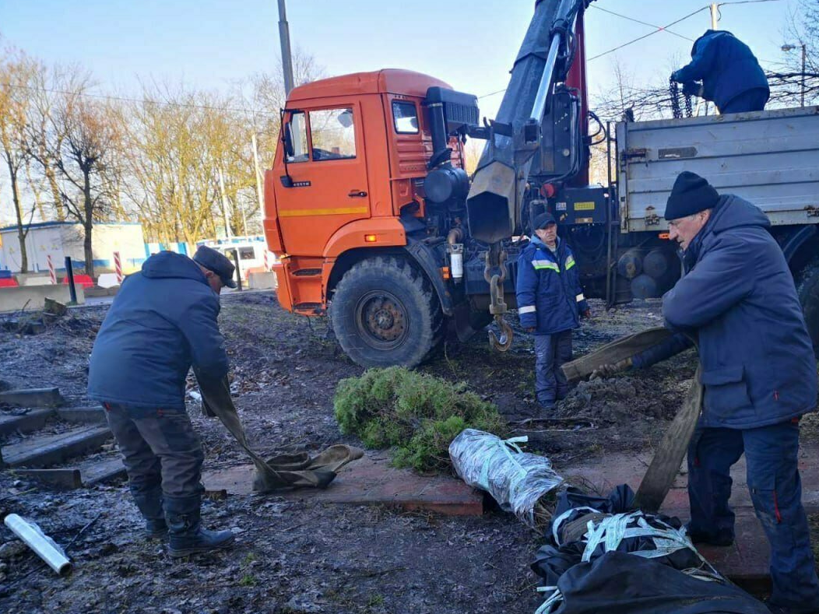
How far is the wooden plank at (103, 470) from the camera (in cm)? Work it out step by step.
Opposite edges: (80, 478), (124, 465)
True span ≈ 34.8 cm
Span in pixels = sqrt((124 - 80)^2 + (478 - 465)^2) = 46 px
Focal length ≈ 670 px
Depth = focal length * true span / span in pixels = 670 * 34.8 / 46 = 506.9 cm
